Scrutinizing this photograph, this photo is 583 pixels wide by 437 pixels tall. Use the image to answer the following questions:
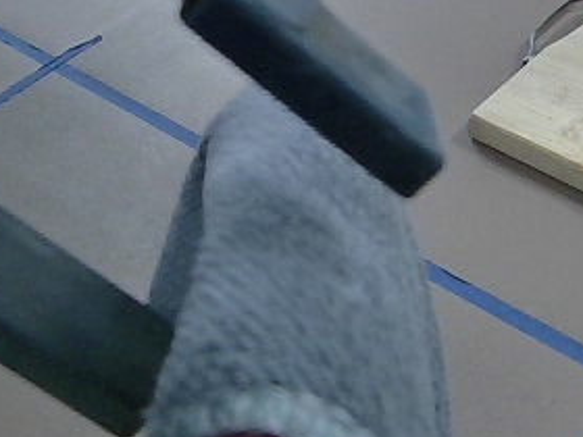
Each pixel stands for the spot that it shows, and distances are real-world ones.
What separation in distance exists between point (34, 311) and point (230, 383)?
42 millimetres

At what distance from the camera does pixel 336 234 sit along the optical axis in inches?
8.03

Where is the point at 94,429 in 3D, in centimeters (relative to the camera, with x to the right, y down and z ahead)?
(-8.5, 9.1, 42.5)

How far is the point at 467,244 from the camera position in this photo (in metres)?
0.48

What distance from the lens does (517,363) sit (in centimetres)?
43.1

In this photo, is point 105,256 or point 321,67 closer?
point 321,67

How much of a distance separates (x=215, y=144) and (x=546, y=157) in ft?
1.02

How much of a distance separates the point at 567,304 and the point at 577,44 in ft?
0.59

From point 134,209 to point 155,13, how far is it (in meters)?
0.19

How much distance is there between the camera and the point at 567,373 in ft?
1.40

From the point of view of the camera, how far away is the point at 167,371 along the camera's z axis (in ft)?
0.58

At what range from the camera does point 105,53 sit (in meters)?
0.62

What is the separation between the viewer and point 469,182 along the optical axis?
51.1 centimetres

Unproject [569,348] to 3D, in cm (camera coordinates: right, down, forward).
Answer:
(12.2, 5.7, 43.4)

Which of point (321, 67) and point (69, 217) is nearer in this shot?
point (321, 67)

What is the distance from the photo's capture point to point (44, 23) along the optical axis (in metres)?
0.65

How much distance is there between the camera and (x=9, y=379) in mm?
447

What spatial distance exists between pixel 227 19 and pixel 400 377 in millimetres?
82

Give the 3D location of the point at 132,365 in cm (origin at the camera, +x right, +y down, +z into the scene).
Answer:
(-3.1, 2.8, 19.0)

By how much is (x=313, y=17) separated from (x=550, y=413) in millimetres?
308
